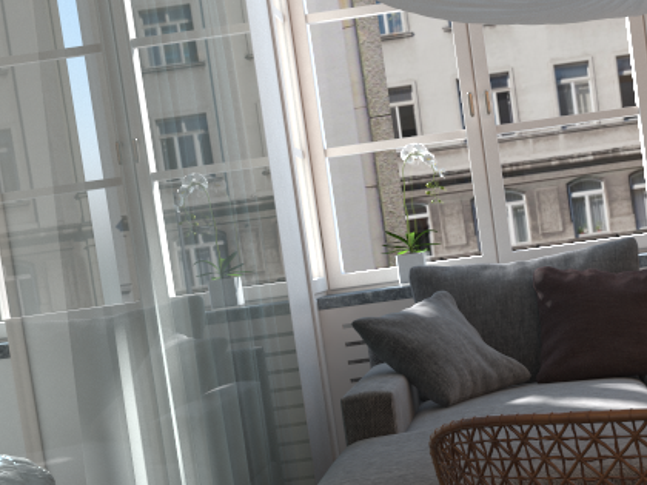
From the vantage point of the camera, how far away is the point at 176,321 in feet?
9.99

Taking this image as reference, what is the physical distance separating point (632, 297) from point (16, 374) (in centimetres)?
289

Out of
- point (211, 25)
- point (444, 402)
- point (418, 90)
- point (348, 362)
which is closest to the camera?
point (211, 25)

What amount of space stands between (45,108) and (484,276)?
8.68ft

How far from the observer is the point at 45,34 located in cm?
246

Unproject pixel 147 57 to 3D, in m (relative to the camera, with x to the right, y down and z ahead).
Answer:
(-0.39, -0.41, 3.15)

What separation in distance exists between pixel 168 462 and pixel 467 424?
111 centimetres

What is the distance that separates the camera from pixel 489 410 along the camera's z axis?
13.1 feet

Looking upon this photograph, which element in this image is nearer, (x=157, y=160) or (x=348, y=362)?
(x=157, y=160)

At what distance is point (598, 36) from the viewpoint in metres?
59.3

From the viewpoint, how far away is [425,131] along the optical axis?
62.8m

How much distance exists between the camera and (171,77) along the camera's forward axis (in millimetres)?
3355

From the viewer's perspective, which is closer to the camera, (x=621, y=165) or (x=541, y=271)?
(x=541, y=271)

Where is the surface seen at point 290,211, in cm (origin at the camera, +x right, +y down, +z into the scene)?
(-11, -11, 485)

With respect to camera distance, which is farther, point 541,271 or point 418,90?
point 418,90

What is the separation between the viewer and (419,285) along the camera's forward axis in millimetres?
4844

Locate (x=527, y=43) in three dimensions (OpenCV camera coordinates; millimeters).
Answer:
(9067, -8804, 60698)

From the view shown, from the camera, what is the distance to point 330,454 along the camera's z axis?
496 centimetres

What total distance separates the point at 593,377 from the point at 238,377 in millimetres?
1415

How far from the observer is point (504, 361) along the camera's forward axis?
14.8 ft

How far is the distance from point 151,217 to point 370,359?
6.82 feet

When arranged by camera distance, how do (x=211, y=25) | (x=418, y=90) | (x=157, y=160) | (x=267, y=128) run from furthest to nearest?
(x=418, y=90)
(x=267, y=128)
(x=211, y=25)
(x=157, y=160)

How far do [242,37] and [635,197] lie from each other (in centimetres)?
5601
